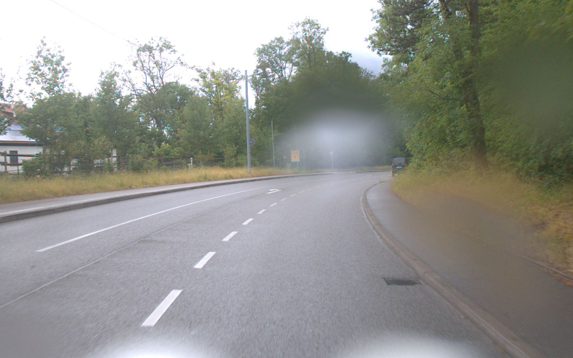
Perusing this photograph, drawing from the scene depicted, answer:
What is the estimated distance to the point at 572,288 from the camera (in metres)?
6.29

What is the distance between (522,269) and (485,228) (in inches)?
115

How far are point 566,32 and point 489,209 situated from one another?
5.35m

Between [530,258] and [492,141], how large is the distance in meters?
7.99

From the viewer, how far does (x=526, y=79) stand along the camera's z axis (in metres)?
10.8

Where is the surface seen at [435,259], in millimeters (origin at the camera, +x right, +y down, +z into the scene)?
(2163, 1120, 8610)

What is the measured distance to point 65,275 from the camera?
25.0ft

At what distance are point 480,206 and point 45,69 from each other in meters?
29.3

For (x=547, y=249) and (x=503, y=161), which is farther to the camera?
(x=503, y=161)

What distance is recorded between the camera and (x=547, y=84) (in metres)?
11.3

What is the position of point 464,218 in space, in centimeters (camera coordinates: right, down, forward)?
(357, 76, 1187)

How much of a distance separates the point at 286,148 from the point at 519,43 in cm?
6695

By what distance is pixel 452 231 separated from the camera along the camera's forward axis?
11317 millimetres

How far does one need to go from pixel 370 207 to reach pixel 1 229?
10391 mm

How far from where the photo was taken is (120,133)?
41921mm

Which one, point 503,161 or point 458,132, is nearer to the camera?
point 503,161

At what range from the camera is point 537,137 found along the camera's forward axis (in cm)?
1230

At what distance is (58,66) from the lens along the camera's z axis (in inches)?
1362

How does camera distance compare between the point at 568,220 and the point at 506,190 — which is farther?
the point at 506,190

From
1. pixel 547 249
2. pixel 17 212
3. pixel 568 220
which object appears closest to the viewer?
pixel 547 249

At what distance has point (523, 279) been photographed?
696 cm

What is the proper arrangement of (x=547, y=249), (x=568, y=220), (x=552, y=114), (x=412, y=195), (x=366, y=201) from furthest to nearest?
1. (x=366, y=201)
2. (x=412, y=195)
3. (x=552, y=114)
4. (x=568, y=220)
5. (x=547, y=249)

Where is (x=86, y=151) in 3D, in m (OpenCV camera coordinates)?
(-12.87, -1.70, 37.32)
